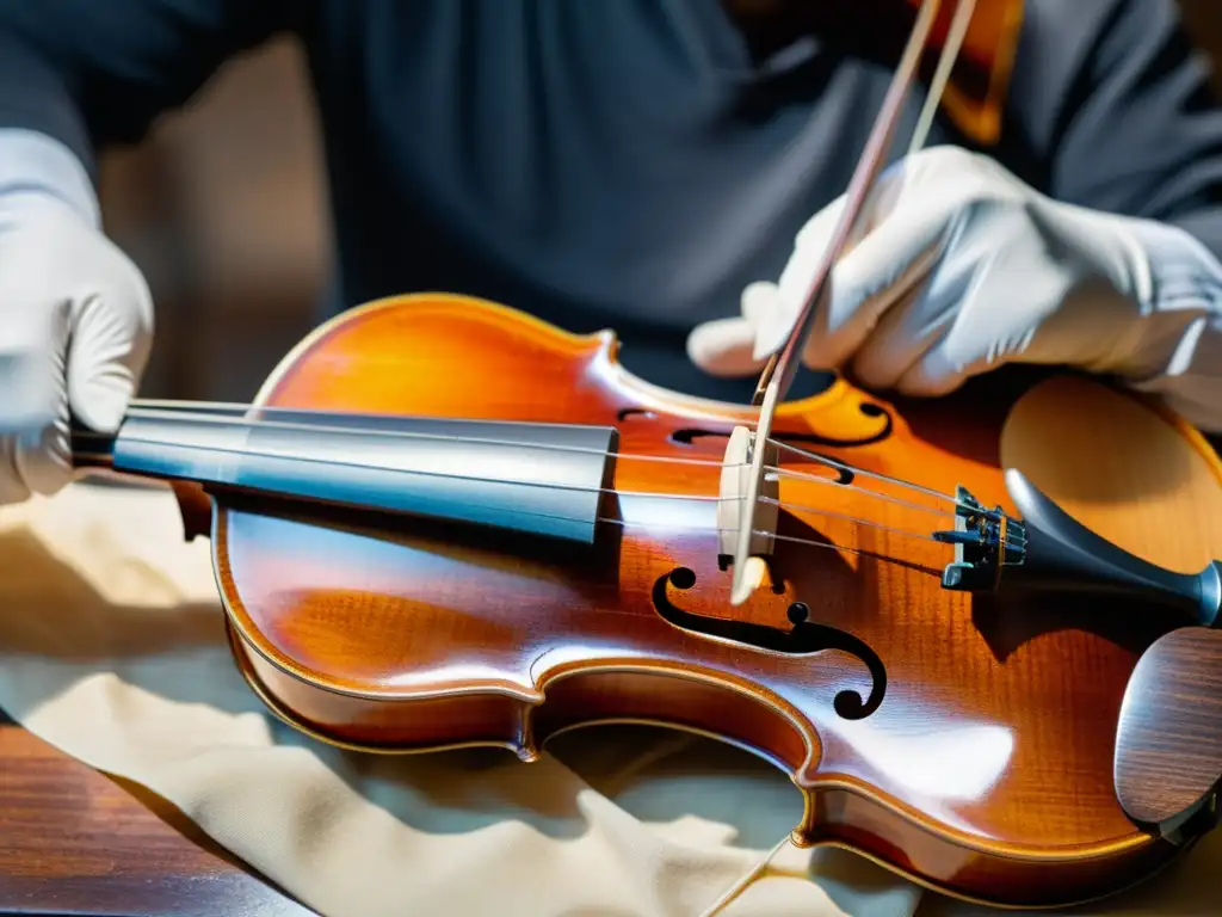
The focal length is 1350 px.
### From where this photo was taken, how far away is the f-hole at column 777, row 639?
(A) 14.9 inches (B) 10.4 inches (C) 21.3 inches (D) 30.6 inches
(A) 14.9 inches

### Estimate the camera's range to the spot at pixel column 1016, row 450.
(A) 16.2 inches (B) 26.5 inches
(A) 16.2 inches

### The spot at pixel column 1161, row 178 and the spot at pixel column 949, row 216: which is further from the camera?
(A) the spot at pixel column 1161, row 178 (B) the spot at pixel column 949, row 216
(A) the spot at pixel column 1161, row 178

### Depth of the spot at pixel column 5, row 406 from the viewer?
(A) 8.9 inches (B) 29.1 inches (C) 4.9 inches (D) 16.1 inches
(D) 16.1 inches

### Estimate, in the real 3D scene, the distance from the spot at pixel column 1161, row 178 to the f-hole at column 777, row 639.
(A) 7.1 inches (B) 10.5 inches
(B) 10.5 inches

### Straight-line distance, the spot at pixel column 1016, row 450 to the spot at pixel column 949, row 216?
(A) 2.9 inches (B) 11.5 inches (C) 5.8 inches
(A) 2.9 inches

